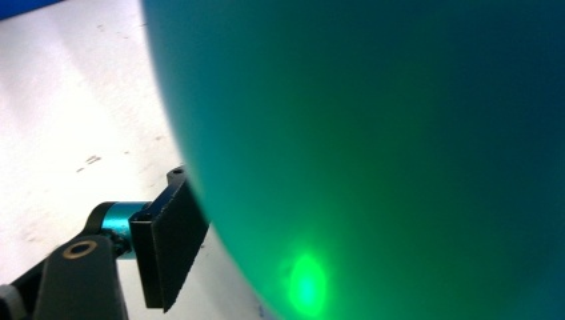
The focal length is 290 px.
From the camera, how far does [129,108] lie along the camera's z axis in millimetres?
211

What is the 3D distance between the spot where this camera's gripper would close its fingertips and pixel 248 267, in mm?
77

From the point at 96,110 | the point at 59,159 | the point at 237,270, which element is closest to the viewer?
the point at 237,270

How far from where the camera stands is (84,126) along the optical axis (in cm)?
20.2

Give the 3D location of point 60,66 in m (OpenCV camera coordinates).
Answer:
(-0.177, -0.076, 0.230)

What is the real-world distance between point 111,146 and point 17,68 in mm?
117

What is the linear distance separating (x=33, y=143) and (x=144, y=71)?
0.091 m

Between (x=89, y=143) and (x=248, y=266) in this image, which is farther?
(x=89, y=143)

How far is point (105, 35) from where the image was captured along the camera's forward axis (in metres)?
0.252

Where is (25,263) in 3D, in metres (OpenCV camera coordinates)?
(-0.137, 0.055, 0.155)

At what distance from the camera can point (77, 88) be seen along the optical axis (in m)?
0.219

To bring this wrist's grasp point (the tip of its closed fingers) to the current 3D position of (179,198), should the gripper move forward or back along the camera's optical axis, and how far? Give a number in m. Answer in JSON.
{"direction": "back", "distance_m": 0.028}

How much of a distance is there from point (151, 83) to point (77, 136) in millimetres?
64

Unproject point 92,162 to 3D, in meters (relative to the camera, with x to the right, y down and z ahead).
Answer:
(-0.123, 0.001, 0.187)

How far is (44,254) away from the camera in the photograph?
157 millimetres

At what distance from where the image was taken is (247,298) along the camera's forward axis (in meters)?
0.150

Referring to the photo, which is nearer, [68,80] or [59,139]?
[59,139]

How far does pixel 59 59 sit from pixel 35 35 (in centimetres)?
4.2

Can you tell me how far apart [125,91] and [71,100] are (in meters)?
0.039

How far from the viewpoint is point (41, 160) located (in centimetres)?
18.6

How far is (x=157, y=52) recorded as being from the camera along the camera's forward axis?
23.9 cm

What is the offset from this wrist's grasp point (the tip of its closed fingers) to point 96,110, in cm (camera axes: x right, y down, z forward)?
(-14.4, -4.5, 9.7)

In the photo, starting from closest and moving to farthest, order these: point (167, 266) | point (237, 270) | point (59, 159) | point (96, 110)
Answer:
point (167, 266), point (237, 270), point (59, 159), point (96, 110)

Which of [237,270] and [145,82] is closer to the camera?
[237,270]

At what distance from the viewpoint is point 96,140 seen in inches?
7.71

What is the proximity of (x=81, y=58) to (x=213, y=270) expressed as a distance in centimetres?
20.8

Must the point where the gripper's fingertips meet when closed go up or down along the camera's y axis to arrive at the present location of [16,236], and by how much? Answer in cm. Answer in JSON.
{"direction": "down", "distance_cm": 3.4}
